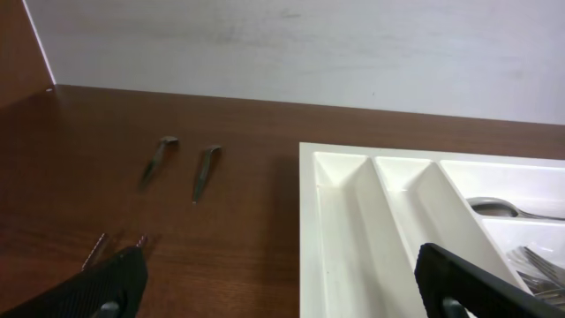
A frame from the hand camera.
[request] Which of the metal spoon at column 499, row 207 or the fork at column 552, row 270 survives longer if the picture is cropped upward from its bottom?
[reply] the metal spoon
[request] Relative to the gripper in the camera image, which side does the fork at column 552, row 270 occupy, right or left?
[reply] right
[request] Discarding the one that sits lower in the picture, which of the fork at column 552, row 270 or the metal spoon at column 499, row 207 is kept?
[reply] the metal spoon
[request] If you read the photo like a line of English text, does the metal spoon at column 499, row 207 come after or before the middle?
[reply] after
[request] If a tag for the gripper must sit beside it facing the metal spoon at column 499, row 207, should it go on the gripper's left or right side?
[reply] right
